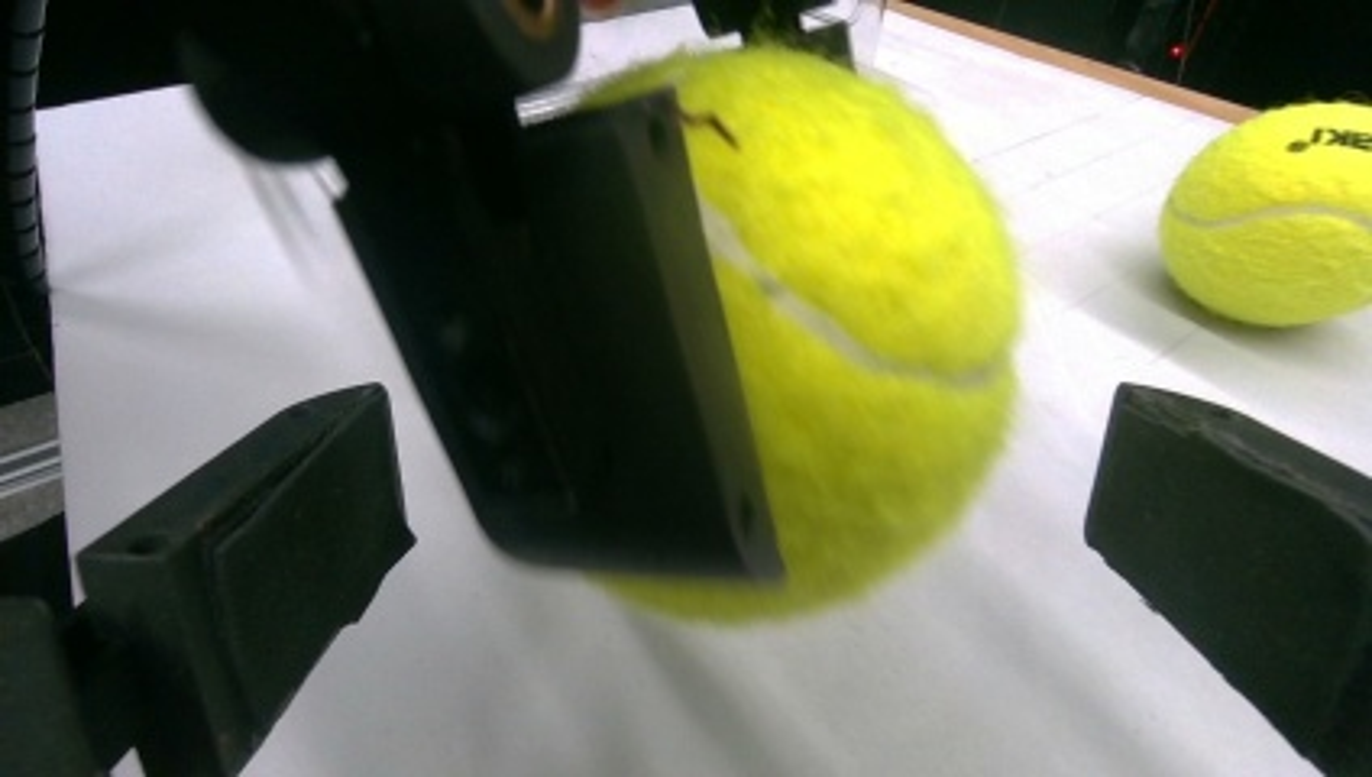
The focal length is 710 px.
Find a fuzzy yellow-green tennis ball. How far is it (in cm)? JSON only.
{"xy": [1263, 231], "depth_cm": 19.7}
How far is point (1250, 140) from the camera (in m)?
0.203
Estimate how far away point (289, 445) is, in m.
0.071
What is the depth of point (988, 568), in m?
0.159
